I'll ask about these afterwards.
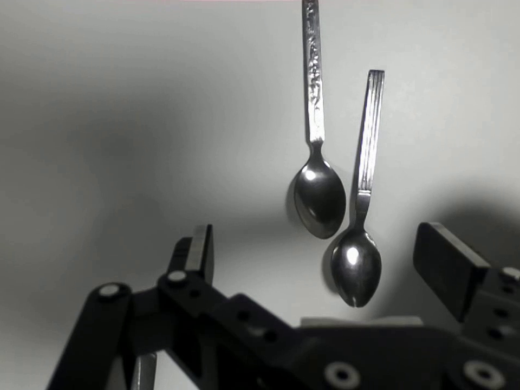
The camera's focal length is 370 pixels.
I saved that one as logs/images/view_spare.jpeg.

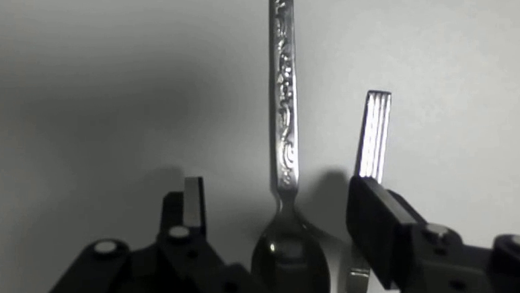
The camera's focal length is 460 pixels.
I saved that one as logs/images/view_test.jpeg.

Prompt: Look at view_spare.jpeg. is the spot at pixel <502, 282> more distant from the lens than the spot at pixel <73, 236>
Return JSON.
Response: {"answer": false}

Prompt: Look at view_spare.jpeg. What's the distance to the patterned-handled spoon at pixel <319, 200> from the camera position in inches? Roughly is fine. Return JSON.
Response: {"answer_in": 8}

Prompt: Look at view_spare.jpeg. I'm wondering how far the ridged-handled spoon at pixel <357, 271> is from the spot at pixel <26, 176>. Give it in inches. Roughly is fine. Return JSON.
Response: {"answer_in": 8}

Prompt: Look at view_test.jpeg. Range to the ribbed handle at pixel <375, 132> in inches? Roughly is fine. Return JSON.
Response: {"answer_in": 7}

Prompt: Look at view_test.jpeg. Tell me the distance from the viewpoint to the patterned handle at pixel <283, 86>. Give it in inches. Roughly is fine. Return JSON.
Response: {"answer_in": 7}

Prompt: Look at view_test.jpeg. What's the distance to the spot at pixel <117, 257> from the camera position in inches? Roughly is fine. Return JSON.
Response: {"answer_in": 4}

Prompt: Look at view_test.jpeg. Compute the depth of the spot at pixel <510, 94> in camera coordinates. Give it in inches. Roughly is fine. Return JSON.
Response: {"answer_in": 7}

